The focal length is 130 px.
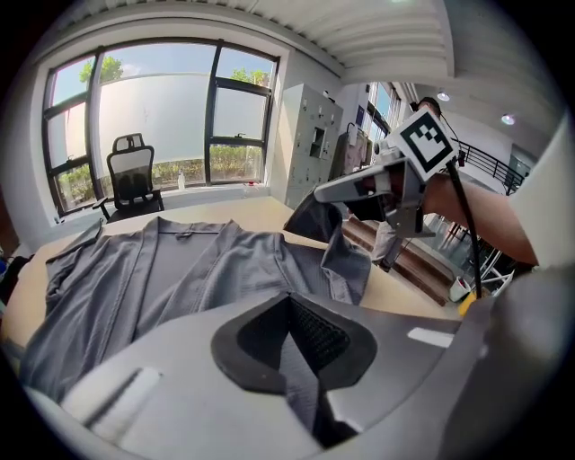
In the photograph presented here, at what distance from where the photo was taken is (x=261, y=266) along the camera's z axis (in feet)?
0.749

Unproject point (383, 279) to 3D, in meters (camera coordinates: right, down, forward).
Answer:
(0.210, 0.114, 0.246)

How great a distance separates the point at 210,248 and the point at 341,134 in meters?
3.070

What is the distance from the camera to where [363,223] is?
208.7 cm

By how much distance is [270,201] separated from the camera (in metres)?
0.531

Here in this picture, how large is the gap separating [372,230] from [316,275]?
7.076 ft

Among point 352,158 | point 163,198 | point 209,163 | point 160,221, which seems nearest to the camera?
point 160,221

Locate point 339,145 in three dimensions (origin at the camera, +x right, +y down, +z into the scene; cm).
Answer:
(107.2, -164.7, 239.9)

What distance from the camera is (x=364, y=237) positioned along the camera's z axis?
5.947 feet

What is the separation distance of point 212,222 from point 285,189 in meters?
1.603

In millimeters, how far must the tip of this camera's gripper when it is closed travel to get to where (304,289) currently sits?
94

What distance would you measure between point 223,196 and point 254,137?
108.1 centimetres

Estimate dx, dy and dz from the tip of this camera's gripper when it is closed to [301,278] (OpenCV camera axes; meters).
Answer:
(0.017, 0.030, 0.098)

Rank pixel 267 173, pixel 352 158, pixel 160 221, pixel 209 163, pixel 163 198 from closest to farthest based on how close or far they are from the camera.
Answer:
pixel 160 221 → pixel 163 198 → pixel 209 163 → pixel 267 173 → pixel 352 158

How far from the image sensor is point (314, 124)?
4.985 feet

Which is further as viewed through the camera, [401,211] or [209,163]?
[209,163]

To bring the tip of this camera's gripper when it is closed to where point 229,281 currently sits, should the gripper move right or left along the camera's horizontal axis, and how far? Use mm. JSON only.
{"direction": "left", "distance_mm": 93}

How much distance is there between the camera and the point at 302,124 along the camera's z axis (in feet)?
4.692

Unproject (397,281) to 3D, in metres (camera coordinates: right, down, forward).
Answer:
(0.252, 0.123, 0.243)

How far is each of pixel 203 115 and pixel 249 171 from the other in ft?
3.654

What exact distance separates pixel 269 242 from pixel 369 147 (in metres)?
3.541

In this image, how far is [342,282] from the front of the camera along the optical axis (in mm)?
208

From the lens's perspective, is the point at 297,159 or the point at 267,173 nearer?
the point at 297,159

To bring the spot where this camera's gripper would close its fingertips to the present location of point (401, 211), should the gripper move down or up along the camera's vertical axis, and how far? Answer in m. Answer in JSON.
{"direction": "up", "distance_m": 0.074}

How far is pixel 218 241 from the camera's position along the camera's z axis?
0.884ft

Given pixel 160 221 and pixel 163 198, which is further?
pixel 163 198

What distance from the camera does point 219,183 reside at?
193.4cm
